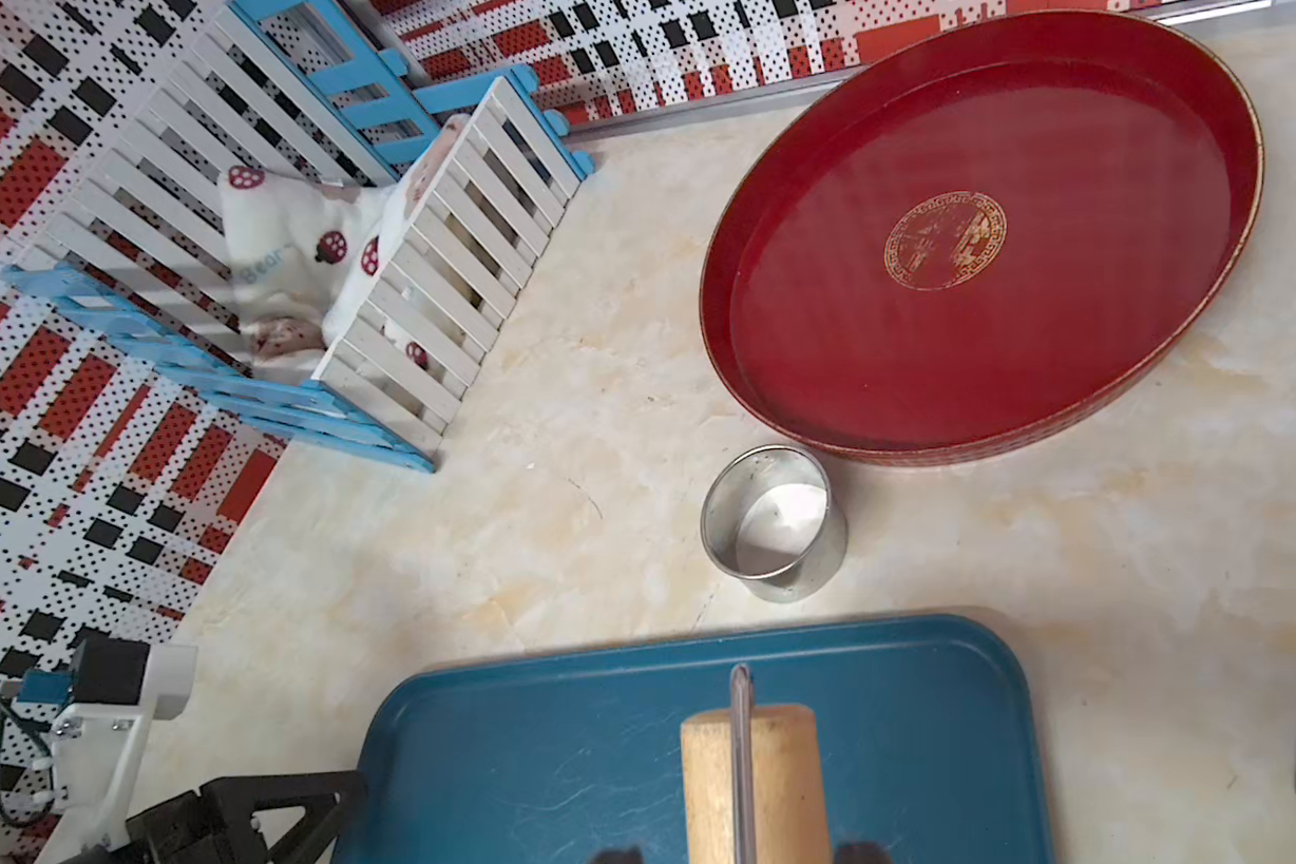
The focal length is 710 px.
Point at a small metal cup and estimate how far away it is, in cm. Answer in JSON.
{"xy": [775, 534], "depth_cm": 38.9}
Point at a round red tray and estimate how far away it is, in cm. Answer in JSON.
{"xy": [972, 244], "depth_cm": 41.3}
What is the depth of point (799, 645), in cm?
34.8
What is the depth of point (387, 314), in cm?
51.3
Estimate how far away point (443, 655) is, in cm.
45.7
